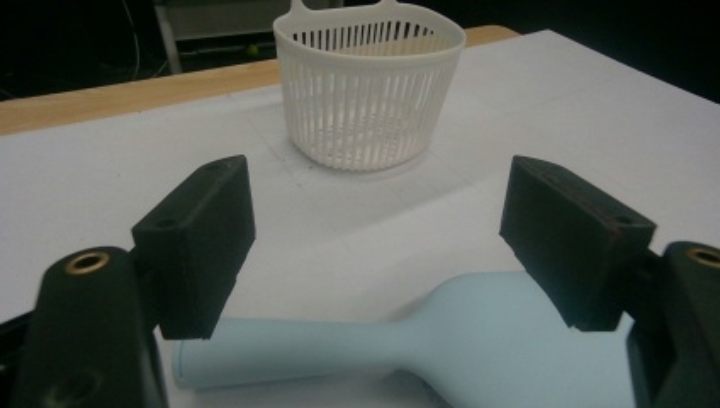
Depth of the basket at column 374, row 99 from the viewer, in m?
Roughly 0.242 meters from the viewpoint.
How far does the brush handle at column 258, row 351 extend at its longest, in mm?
About 98 millimeters, I think.
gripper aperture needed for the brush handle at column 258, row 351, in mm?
roughly 24 millimeters
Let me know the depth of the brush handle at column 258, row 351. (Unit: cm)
About 15.8 centimeters.
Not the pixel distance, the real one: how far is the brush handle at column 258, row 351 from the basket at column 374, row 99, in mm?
It comes to 165 millimeters.
